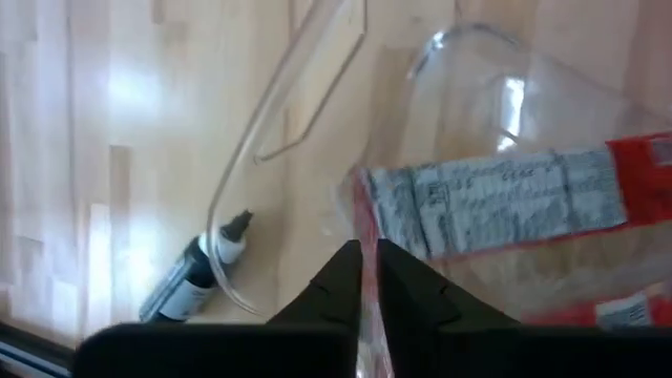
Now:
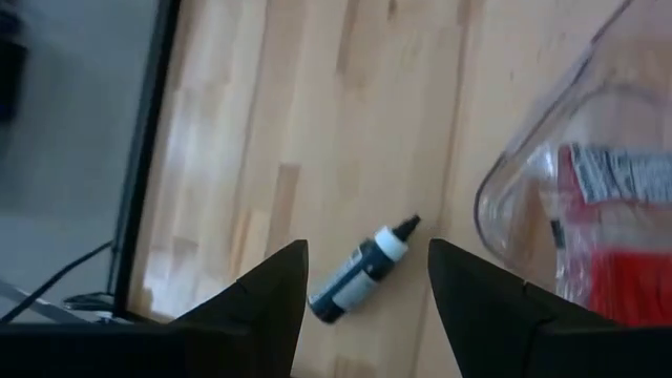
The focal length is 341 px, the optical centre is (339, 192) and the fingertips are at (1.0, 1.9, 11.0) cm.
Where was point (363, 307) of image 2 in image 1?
[204, 311]
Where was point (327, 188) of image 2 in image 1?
[161, 173]
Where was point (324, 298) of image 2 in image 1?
[153, 311]
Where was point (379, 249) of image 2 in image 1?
[203, 254]
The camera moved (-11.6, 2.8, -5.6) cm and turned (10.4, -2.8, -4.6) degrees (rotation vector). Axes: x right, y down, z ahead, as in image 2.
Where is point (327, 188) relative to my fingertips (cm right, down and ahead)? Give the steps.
In image 1: (161, 173)
Lens distortion: small
Without the rotation = (161, 173) rotated by (-10.4, 2.8, 4.6) degrees = (181, 221)
Shift in x = 181 - 327 = -146 px
Pixels from centre = 181 - 339 = -158 px
Depth = (focal length * move right - pixels from centre * move ahead) / shift = (341 * (-11.6) - (-158) * (-5.6)) / (-146) = (-3955.6 - 884.8) / (-146) = -4840.4 / (-146) = 33.2 cm
Right of the camera = (x - centre x) * depth / focal length = (327 - 339) * 33.2 / 341 = -1.2 cm
Down from the camera = (y - centre y) * depth / focal length = (188 - 192) * 33.2 / 341 = -0.4 cm
Offset = (right, down, depth) - fingertips = (-1.2, -0.4, 33.2) - (1.0, 1.9, 11.0) = (-2.2, -2.3, 22.2) cm
Between the fingers? no
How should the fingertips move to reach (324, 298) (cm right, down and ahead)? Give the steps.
In image 1: (153, 311)
Lens distortion: small
Without the rotation = (153, 311) rotated by (-10.4, 2.8, 4.6) degrees = (148, 365)
Shift in x = 148 - 324 = -176 px
Pixels from centre = 148 - 339 = -191 px
Depth = (focal length * move right - pixels from centre * move ahead) / shift = (341 * (-11.6) - (-191) * (-5.6)) / (-176) = (-3955.6 - 1069.6) / (-176) = -5025.2 / (-176) = 28.6 cm
Right of the camera = (x - centre x) * depth / focal length = (324 - 339) * 28.6 / 341 = -1.3 cm
Down from the camera = (y - centre y) * depth / focal length = (298 - 192) * 28.6 / 341 = 8.9 cm
Offset = (right, down, depth) - fingertips = (-1.3, 8.9, 28.6) - (1.0, 1.9, 11.0) = (-2.3, 7.0, 17.6) cm
Between the fingers? no
